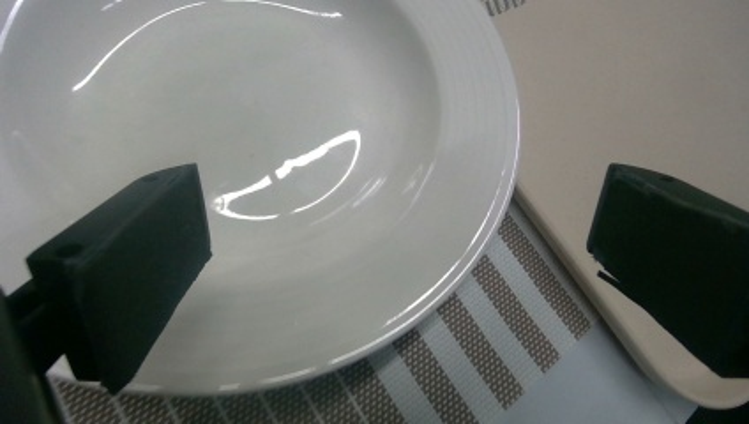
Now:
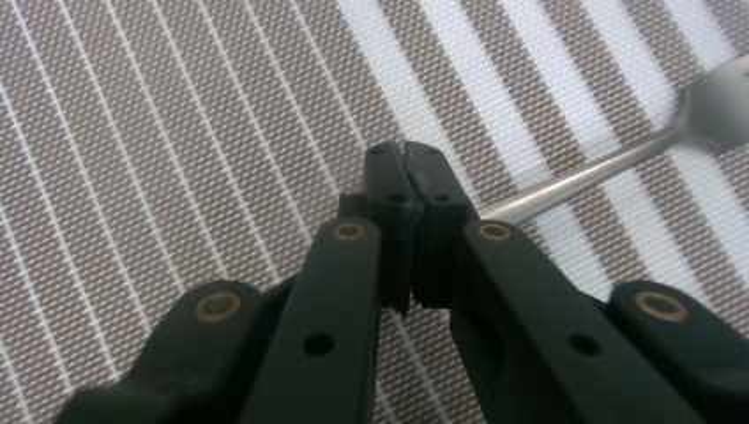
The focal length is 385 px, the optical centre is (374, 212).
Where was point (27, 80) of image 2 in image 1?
out of view
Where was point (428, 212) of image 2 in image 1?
moved
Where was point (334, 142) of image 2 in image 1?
out of view
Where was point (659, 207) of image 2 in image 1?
out of view
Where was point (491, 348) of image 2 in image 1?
on the gripper
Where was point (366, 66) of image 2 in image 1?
out of view
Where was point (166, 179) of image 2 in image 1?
out of view
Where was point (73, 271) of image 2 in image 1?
out of view
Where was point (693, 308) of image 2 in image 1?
on the gripper
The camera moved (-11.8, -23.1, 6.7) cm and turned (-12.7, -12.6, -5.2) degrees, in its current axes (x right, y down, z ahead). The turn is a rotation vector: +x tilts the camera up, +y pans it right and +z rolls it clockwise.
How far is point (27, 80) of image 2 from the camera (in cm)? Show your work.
In image 1: out of view, so can't triangulate
Depth by eye ≈ 11.4 cm
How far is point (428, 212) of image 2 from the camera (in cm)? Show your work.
In image 1: it moved, so can't triangulate
Depth by eye ≈ 8.0 cm
